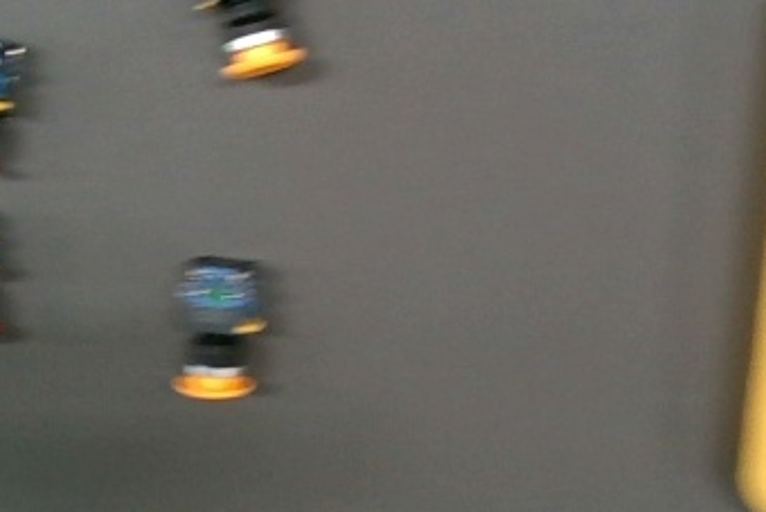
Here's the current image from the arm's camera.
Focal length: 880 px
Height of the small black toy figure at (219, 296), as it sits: 3 centimeters
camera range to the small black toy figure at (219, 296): 49 centimeters
